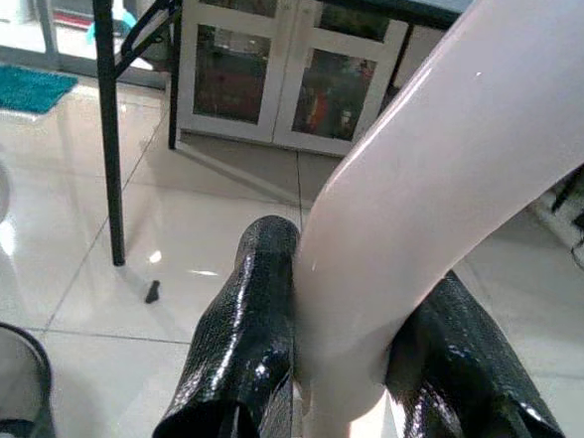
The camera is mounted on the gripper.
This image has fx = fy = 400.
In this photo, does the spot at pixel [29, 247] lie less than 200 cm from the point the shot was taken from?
yep
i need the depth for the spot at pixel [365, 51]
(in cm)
The depth is 118.1 cm.
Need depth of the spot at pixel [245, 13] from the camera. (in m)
That's 1.119 m.
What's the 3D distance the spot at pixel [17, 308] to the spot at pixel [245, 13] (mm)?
912 mm or so.
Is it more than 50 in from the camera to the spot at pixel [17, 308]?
nope
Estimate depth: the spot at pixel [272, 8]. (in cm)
Estimated at 111.1 cm.
